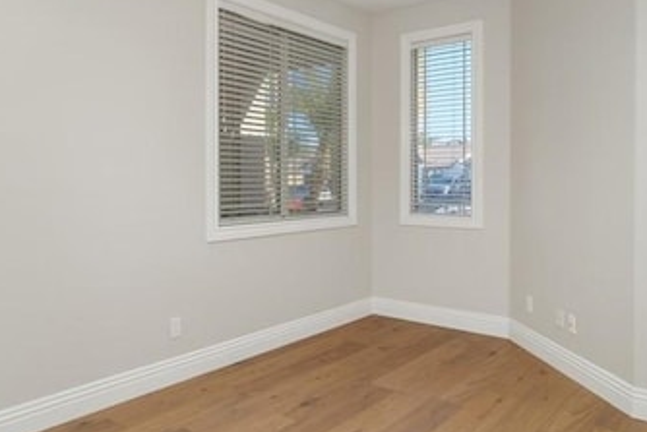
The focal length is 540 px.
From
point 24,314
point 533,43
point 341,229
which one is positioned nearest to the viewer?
point 24,314

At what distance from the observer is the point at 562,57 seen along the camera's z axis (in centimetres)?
344

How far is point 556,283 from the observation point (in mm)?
3601

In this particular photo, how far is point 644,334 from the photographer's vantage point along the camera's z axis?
286 centimetres

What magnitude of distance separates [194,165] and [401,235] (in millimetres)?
2122

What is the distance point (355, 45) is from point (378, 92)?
0.47 meters

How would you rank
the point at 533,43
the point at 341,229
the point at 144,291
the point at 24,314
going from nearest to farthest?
the point at 24,314 < the point at 144,291 < the point at 533,43 < the point at 341,229

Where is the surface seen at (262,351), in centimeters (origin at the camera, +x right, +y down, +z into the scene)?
(-43, 94, 389)

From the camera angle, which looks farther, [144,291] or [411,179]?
[411,179]

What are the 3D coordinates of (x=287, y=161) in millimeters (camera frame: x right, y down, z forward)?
(-277, -428, 4124)

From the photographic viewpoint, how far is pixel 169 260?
3.25 m

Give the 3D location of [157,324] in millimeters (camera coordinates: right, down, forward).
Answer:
(-972, 624, 3210)

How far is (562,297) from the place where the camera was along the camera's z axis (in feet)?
11.6

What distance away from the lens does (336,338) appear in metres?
4.28

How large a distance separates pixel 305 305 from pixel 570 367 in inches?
73.7

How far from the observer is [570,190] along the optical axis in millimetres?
3413

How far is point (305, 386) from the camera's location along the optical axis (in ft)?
10.9

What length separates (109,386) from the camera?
9.80ft

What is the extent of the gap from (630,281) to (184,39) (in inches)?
113

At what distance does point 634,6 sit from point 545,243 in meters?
1.60

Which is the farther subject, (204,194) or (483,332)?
(483,332)

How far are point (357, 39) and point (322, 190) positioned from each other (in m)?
1.38
